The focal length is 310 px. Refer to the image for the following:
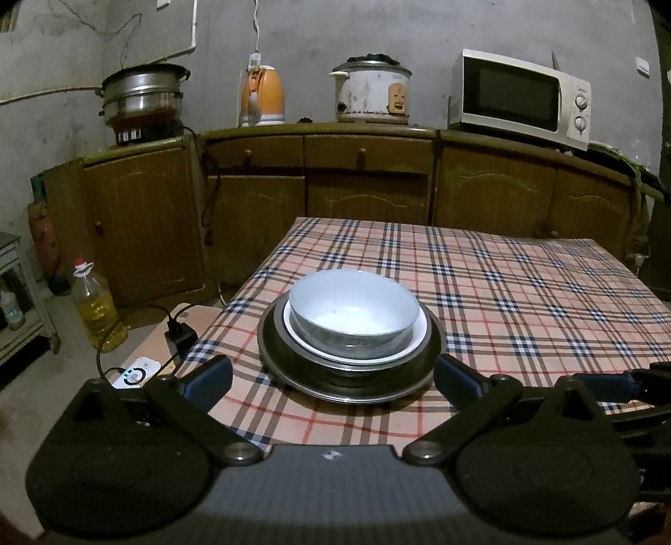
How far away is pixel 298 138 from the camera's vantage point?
85.0cm

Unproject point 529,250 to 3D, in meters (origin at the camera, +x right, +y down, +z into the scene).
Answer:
(0.463, -0.086, 0.636)

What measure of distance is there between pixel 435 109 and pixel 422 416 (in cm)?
126.9

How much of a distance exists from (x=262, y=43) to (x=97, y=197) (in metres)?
1.013

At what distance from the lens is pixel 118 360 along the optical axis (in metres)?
0.905

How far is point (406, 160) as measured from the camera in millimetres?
808

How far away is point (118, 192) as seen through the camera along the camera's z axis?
0.829 meters

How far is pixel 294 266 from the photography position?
536 mm

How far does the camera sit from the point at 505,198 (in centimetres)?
79.8

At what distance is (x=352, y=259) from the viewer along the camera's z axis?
57.5 cm

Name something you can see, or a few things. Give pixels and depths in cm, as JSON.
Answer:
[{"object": "oil bottle", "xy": [98, 312], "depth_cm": 88.0}, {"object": "orange kettle", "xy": [262, 97], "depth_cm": 90.2}, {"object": "wide dark metal plate", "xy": [350, 382], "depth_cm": 28.1}, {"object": "rice cooker", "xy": [371, 94], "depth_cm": 87.3}, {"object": "white plate", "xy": [413, 342], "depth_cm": 29.7}, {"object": "checked tablecloth", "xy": [503, 302], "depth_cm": 45.3}]

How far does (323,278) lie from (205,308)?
0.412 meters

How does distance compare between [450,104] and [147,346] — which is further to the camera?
[450,104]

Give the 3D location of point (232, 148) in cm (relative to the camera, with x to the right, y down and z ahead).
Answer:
(-33.3, -45.3, 91.4)

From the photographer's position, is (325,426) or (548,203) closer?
(325,426)

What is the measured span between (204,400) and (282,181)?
90.8cm

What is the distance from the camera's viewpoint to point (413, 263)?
0.571 metres
